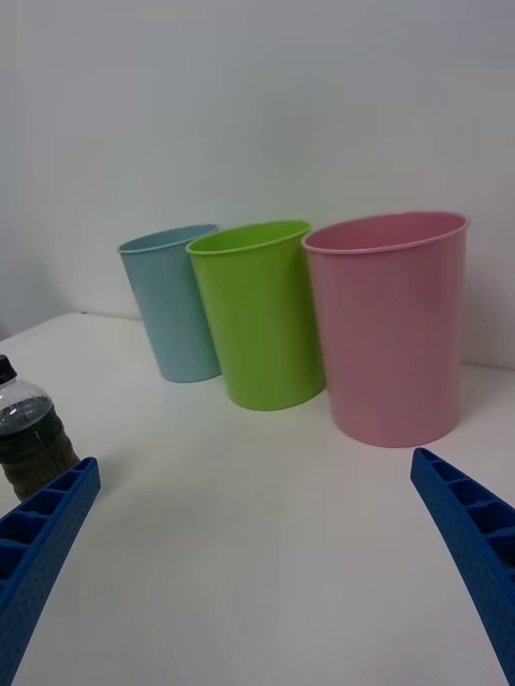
Q1. does point <89, 467> sit further than 6.2 cm away from the lens
Write 1 for yes and 0 for no.
A1. 1

Q2. Looking at this photo, is point <225, 225> farther from the camera than point <391, 418>? Write 1 for yes and 0 for no.
A2. 1

Q3. I need to know which of point <106, 224> and point <383, 202> is farther from the camera.
A3. point <106, 224>

Q4. For this image, determine the depth of point <263, 93>. Measure in centimetres.
A4. 58.3 cm

Q5. What's the distance from my viewpoint to point <224, 336> (centimetres)?
A5. 53.7 cm

